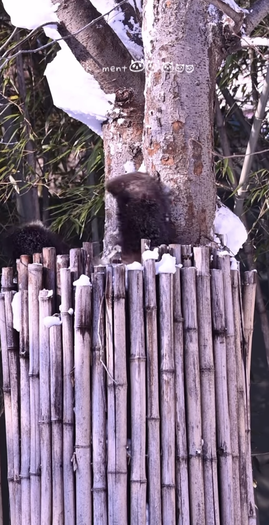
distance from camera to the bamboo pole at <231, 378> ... 4.34 metres
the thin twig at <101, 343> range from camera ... 4.16 metres
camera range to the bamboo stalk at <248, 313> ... 4.67 metres
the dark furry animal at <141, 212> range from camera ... 4.48 metres
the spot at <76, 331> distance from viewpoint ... 4.19 metres
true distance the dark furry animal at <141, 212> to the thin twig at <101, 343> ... 0.75 metres
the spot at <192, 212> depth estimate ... 4.55 metres
